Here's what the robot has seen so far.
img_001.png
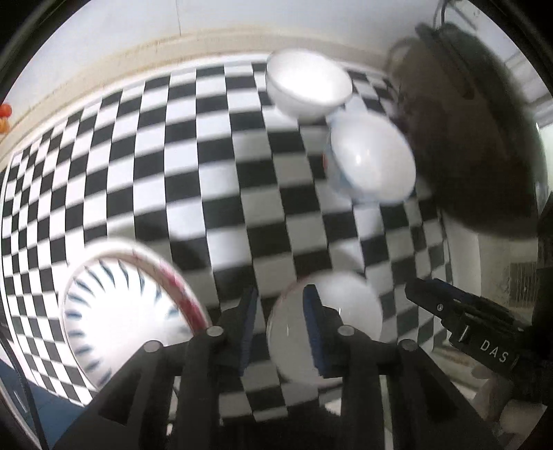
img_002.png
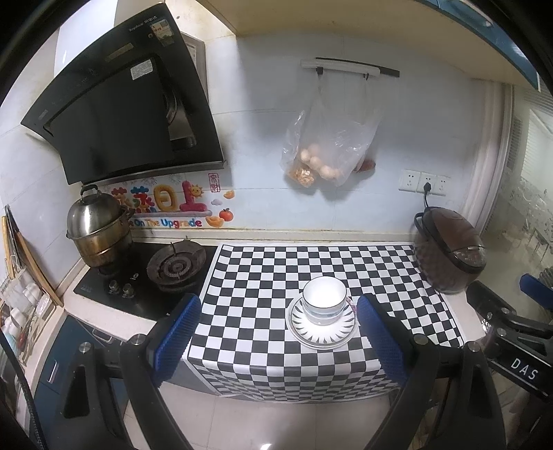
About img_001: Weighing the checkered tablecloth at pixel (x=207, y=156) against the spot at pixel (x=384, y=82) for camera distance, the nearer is the checkered tablecloth at pixel (x=207, y=156).
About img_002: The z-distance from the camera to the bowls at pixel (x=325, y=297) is 48.1 cm.
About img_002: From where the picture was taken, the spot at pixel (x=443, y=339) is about 43.2 cm away.
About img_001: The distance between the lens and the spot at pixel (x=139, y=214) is 20.2 cm.
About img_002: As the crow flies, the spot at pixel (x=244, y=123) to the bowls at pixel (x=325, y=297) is 57.0 cm.
